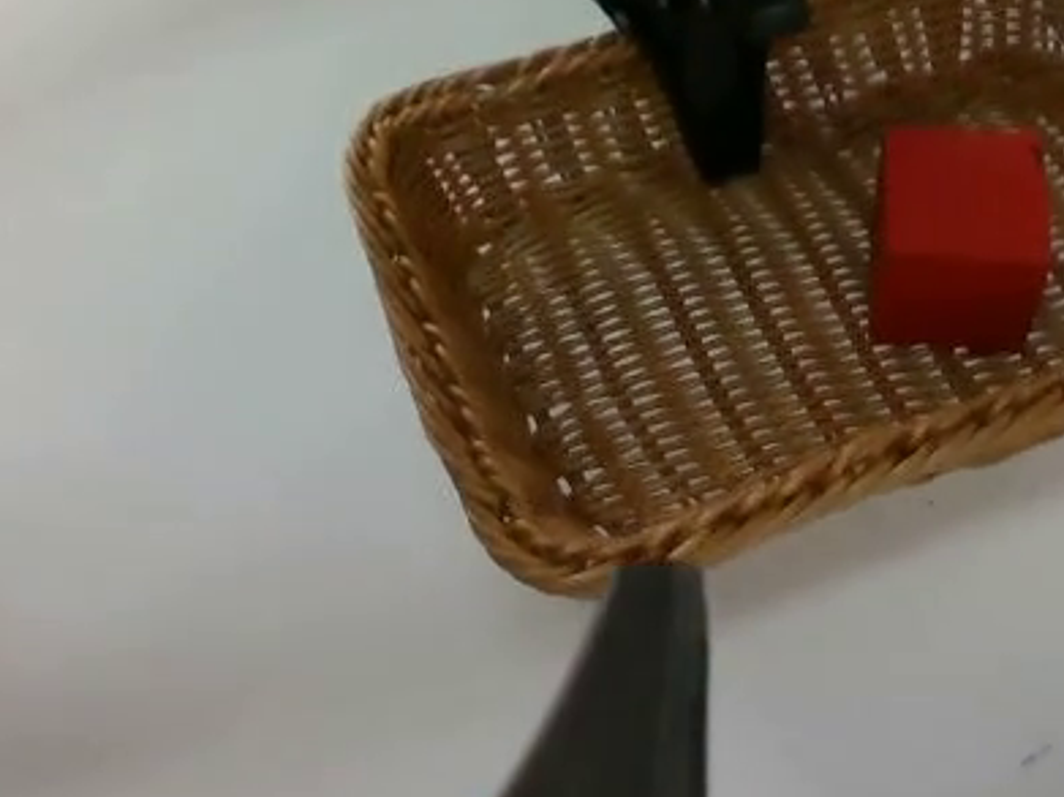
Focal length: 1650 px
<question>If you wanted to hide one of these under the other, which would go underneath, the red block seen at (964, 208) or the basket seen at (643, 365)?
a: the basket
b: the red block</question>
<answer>b</answer>
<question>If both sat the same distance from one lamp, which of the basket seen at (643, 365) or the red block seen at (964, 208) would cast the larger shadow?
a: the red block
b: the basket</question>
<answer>b</answer>
